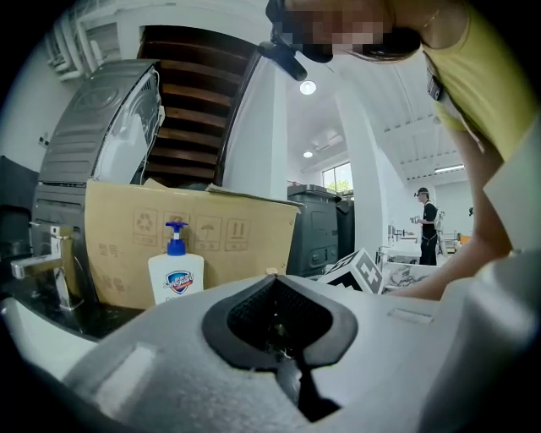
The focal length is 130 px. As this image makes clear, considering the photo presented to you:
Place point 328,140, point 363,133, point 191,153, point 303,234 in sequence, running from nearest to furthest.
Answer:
point 303,234, point 363,133, point 191,153, point 328,140

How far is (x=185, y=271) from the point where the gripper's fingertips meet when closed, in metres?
0.16

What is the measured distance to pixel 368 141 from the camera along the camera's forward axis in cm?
88.2

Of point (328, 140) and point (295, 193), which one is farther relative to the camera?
point (328, 140)

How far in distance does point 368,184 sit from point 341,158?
618.8cm

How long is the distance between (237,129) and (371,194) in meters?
1.75

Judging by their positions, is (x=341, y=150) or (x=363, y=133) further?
(x=341, y=150)

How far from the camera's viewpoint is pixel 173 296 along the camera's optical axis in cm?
14.5

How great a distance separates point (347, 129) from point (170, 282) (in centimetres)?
161.3

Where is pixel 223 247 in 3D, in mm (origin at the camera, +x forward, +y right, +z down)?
(245, -99, 67)

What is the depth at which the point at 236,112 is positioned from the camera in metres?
1.57

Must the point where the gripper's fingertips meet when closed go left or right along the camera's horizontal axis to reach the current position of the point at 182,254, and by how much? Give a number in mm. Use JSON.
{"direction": "left", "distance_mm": 155}

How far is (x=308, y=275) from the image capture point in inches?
30.59

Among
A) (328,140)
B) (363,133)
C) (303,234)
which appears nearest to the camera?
(303,234)

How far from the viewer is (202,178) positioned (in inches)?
73.60

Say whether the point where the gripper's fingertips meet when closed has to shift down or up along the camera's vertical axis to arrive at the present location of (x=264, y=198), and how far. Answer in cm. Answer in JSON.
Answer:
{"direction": "up", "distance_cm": 8.9}

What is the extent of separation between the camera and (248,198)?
0.26 m

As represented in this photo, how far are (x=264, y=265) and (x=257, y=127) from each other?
37.03 inches

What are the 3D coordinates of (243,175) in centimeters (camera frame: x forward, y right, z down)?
(101.9, -24.3, -32.4)

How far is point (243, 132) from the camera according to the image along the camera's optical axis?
1.20 metres

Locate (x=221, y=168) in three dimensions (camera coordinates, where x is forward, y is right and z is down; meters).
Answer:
(2.144, -0.910, -0.826)

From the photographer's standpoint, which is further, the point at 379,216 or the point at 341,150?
the point at 341,150

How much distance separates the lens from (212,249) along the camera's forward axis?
234 mm

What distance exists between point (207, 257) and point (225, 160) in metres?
2.37

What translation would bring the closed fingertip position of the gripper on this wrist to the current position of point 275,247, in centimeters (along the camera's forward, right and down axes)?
(20.4, 0.1, 2.9)

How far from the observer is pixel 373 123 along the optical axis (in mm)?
1526

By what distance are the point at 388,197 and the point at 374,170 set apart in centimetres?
545.3
